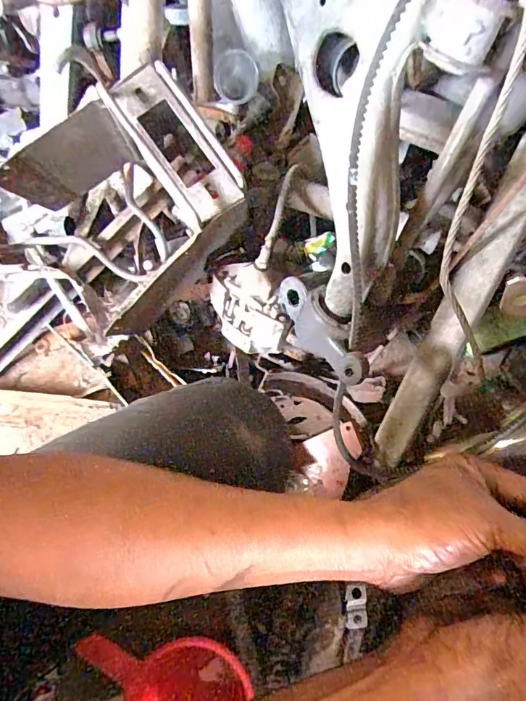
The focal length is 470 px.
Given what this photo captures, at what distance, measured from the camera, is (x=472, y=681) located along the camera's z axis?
0.745 feet

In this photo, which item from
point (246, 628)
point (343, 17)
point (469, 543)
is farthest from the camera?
point (246, 628)

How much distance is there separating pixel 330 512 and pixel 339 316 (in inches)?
12.71

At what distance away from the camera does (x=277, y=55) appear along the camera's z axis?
816 millimetres

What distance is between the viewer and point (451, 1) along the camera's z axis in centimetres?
36.9

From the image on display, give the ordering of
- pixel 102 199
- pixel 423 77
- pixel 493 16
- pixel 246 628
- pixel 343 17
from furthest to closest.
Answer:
1. pixel 102 199
2. pixel 423 77
3. pixel 246 628
4. pixel 343 17
5. pixel 493 16

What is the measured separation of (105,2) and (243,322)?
551mm

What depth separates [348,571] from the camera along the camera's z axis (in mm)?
263

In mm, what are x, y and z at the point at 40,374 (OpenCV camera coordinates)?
(-384, 46, 839)

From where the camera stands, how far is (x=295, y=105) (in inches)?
31.85

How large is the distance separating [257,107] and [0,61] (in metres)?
0.51

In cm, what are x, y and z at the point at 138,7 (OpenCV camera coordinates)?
(-18.7, -52.0, 76.2)

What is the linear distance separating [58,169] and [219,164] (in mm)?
305

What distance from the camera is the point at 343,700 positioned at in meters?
0.25

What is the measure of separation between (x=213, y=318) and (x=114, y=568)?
59.5 centimetres

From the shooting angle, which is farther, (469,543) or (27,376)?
(27,376)

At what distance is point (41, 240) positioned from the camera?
835 mm

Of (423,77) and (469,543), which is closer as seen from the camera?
(469,543)

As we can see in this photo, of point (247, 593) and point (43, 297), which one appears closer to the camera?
point (247, 593)

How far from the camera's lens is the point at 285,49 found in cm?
80.5

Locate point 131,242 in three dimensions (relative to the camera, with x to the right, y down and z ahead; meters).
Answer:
(-0.220, -0.178, 0.823)

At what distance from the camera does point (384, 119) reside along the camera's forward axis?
431mm

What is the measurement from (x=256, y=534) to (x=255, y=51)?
81.1 centimetres
